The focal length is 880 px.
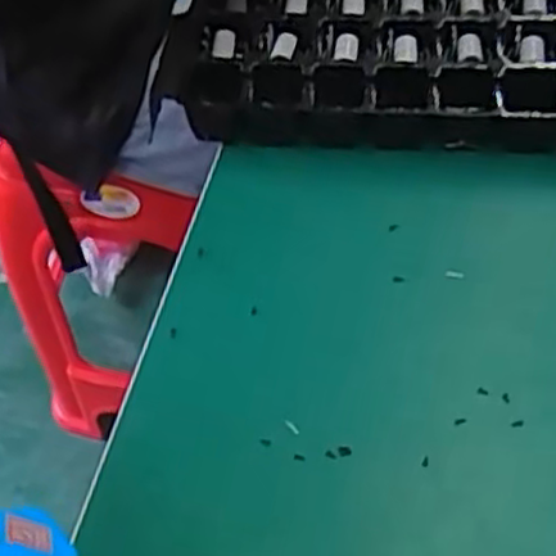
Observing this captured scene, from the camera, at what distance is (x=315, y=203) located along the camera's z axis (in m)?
0.464

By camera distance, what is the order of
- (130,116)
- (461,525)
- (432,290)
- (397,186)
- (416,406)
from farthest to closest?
(130,116) → (397,186) → (432,290) → (416,406) → (461,525)

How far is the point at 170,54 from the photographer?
49.4 cm

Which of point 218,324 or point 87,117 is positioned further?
point 87,117

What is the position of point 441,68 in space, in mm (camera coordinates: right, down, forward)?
(85, -105, 474)

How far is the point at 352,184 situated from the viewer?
47.0 cm

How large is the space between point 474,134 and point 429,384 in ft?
0.473

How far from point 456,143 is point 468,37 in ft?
0.206

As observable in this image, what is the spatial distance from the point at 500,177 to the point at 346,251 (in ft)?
0.291

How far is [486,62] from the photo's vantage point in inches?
18.80

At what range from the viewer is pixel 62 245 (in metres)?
0.876

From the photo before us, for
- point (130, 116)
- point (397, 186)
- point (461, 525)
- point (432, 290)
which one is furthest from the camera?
point (130, 116)

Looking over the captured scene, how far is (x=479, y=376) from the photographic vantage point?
0.382 m

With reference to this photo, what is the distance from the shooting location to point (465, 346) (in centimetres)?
39.3

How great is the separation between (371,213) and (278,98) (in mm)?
79

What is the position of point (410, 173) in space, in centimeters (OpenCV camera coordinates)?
(6.9, -5.2, 46.7)

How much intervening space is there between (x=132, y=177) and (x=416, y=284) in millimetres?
452

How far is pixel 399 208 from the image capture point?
0.453m

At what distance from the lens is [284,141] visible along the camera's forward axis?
48.4 cm

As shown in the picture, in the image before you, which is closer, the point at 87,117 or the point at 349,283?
the point at 349,283

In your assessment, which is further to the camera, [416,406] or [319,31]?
[319,31]

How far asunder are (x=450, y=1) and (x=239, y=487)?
30.1 centimetres

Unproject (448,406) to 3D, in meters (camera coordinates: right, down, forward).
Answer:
(0.074, 0.056, 0.376)
